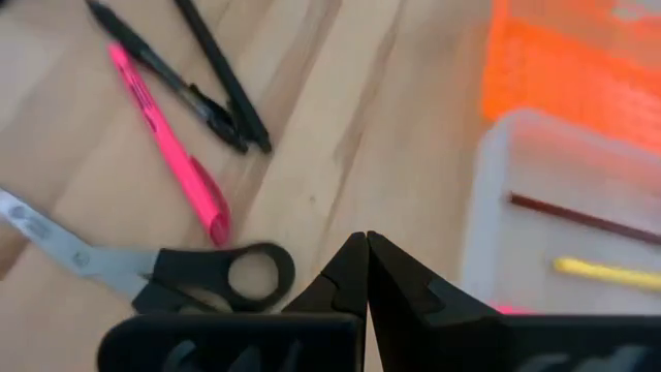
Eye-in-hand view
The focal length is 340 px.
(1) Is the spot at 215,152 more distant from the camera than 8 centimetres? Answer in JSON.
Solution: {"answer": true}
(2) Need to know the nearer one: the dark red pencil seen at 578,217 or the pink pen seen at 170,155. Answer in JSON.
Solution: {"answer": "pink pen"}
(3) Give me the range from the camera to the black-handled scissors seen at 155,271. Measure in centimeters. Answer in JSON.
Solution: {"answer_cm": 17}
(4) Checking: how far is the yellow pen seen at 604,272 from my camera right now, in centimeters? Answer in JSON.
Solution: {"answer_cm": 22}
